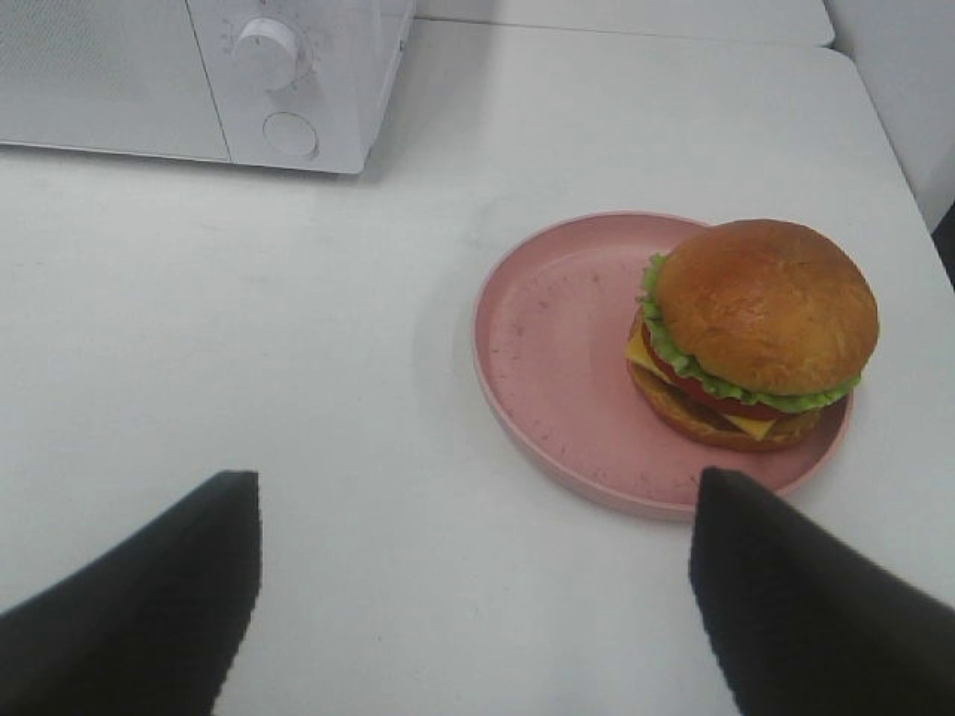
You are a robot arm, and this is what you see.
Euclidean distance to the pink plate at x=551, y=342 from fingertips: 12.2 inches
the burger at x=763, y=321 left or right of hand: right
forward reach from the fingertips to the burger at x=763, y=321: 8.1 inches
